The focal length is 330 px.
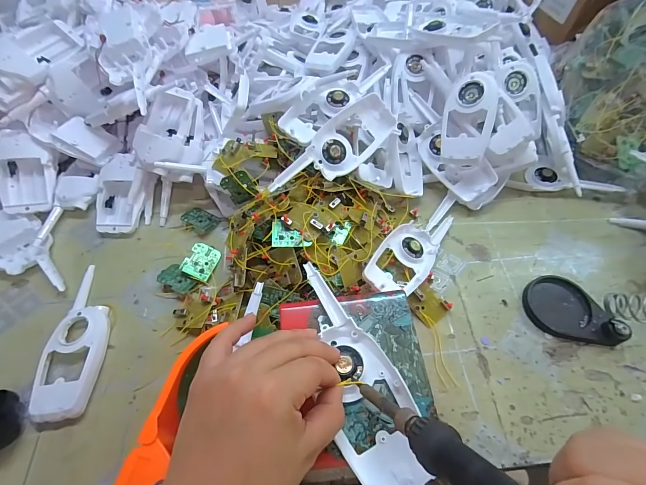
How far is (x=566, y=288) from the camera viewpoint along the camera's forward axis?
369 millimetres

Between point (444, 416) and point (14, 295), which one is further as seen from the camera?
point (14, 295)

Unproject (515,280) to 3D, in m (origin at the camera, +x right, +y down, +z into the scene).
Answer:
(0.222, 0.044, 0.382)

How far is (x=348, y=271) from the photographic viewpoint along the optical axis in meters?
0.347

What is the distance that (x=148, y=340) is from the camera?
35.7 cm

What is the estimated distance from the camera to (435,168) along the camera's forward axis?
439 mm

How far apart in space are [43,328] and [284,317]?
0.293 metres

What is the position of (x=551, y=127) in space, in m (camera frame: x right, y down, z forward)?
(0.292, -0.146, 0.423)

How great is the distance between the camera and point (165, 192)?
433 mm

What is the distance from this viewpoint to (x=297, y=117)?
0.406 meters

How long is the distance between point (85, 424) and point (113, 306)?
0.391 ft

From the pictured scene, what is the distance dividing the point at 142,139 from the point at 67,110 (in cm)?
11.8

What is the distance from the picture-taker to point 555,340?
345 millimetres

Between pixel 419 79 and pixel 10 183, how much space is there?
54.5 cm

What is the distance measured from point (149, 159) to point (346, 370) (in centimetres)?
34.6

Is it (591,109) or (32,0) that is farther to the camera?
(32,0)

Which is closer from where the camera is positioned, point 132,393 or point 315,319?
point 315,319

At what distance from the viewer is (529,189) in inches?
17.22

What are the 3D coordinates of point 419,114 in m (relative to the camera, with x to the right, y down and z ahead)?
(0.128, -0.170, 0.440)

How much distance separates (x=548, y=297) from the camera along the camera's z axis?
1.192ft

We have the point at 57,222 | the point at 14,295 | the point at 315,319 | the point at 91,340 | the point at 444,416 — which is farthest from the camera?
the point at 57,222

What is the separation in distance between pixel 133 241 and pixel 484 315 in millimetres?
431

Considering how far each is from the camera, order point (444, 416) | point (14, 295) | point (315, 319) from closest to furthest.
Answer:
point (315, 319) < point (444, 416) < point (14, 295)
